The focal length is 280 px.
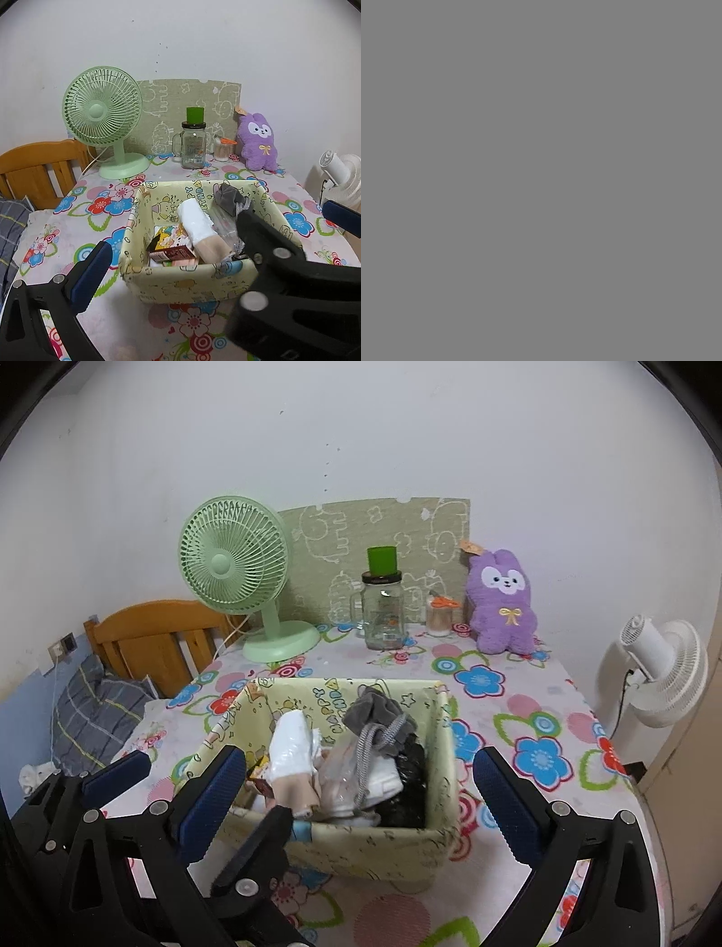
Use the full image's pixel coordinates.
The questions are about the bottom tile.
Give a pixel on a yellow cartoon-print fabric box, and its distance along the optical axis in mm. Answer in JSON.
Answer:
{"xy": [357, 848], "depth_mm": 135}

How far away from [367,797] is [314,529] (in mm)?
550

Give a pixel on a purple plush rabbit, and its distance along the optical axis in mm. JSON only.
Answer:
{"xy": [504, 603], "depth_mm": 442}

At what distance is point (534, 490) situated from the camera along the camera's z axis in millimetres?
411

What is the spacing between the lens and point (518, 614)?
1.428 ft

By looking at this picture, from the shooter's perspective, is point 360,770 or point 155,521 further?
point 155,521

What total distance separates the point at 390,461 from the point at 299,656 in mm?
445

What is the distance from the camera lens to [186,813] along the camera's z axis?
0.210 ft

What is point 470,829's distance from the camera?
207mm

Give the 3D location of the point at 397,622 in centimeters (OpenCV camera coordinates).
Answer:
(6.8, -8.4, 48.5)

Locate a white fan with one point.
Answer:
(663,666)

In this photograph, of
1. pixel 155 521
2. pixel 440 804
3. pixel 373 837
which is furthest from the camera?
pixel 155 521

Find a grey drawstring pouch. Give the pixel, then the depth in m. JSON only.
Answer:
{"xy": [374, 718], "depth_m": 0.210}

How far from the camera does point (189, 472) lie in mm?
486

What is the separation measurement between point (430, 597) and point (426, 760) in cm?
38.6

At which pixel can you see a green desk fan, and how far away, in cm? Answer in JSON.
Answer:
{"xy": [238, 573], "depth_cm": 39.3}

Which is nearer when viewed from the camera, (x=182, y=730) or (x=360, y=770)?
(x=360, y=770)

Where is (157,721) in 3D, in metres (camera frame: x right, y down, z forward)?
(-0.343, 0.087, 0.379)

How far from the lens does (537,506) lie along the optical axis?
16.82 inches

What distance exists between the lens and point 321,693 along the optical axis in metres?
0.266

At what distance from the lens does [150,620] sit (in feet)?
2.332

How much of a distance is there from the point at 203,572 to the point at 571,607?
0.789 metres

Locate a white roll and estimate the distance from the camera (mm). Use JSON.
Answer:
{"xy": [293, 740], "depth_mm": 193}
